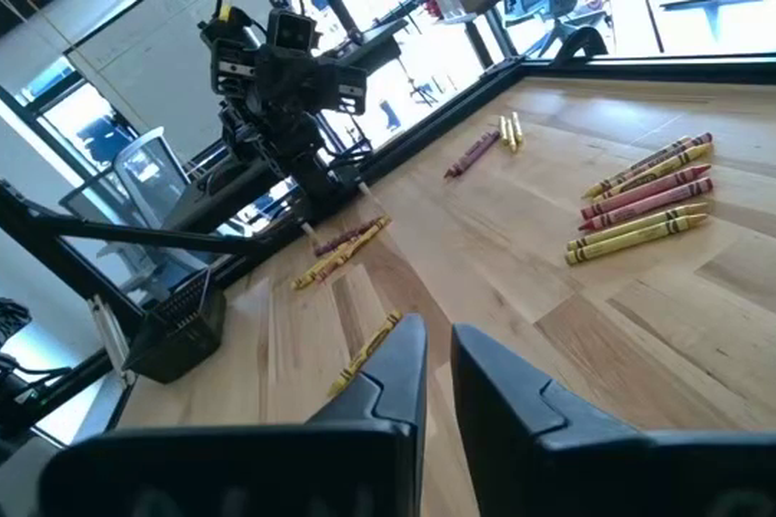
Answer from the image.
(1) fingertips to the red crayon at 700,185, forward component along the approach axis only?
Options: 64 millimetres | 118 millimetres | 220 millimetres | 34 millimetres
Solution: 220 millimetres
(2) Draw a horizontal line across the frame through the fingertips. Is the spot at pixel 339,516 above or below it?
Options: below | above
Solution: below
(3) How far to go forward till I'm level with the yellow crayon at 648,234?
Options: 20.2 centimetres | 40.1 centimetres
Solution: 20.2 centimetres
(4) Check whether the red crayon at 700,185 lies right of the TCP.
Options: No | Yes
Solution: Yes
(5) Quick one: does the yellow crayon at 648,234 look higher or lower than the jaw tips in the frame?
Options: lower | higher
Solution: higher
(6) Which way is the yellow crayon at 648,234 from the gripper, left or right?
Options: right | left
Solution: right
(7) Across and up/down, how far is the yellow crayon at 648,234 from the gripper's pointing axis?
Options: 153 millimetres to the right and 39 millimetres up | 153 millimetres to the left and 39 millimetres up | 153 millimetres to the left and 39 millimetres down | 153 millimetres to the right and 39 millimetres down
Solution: 153 millimetres to the right and 39 millimetres down
